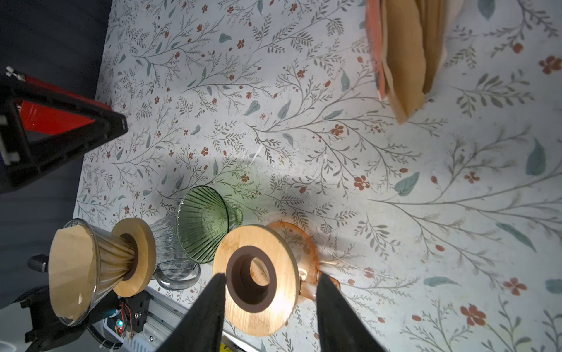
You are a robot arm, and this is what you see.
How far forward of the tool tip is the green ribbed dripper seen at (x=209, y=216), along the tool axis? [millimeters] 207mm
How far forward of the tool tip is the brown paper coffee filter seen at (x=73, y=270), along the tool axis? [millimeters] 91mm
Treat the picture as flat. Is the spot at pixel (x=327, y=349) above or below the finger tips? Below
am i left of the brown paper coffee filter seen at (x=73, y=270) No
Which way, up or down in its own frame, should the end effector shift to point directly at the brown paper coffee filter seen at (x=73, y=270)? Down
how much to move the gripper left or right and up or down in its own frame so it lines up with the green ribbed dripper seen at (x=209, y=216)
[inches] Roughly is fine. 4in left / 5in down
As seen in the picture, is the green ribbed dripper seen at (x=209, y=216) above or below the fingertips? Above
